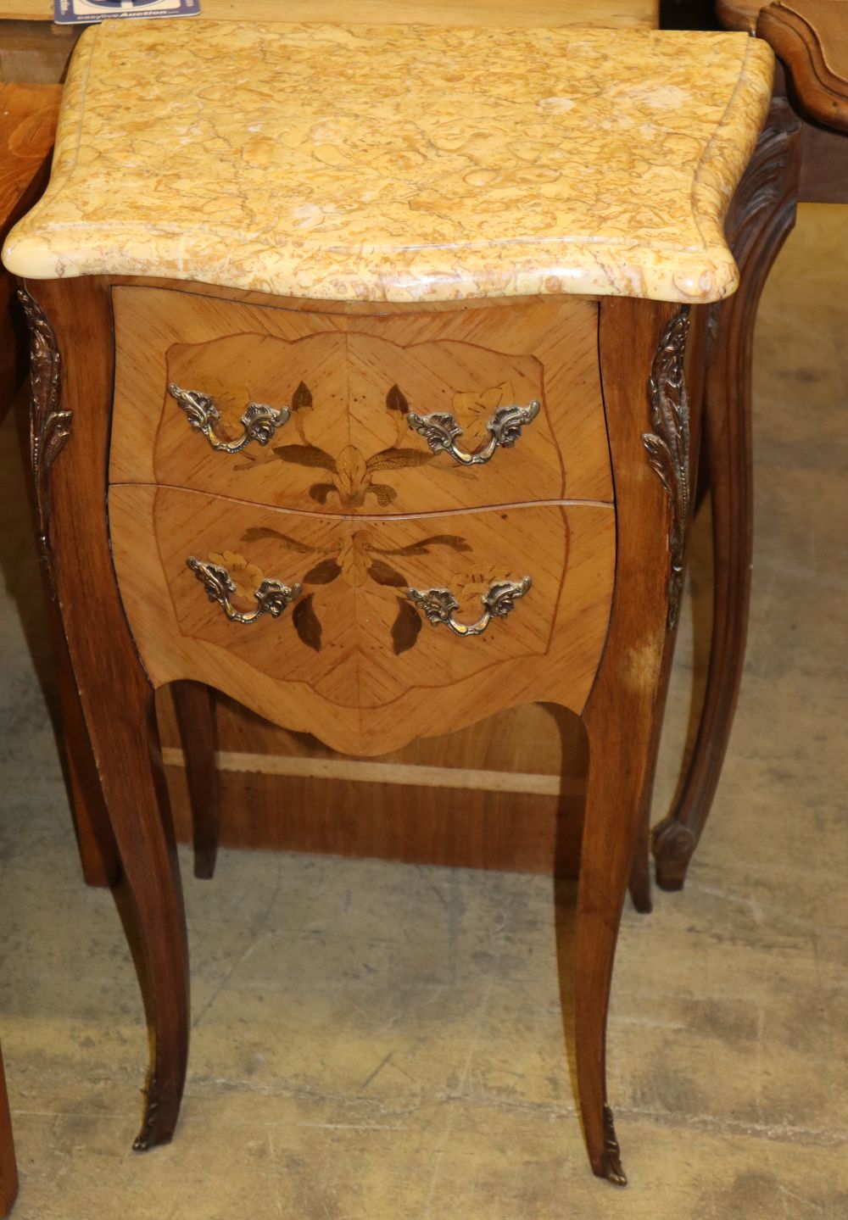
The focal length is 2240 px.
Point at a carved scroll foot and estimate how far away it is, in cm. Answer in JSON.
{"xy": [672, 853], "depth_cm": 190.6}
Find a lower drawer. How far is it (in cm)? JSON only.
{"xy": [365, 609], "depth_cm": 139.8}
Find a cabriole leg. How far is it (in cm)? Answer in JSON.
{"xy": [733, 476], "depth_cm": 171.3}
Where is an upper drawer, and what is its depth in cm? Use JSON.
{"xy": [359, 404], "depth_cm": 131.4}
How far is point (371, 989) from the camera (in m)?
1.84
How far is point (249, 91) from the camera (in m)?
1.43
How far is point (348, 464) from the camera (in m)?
1.34
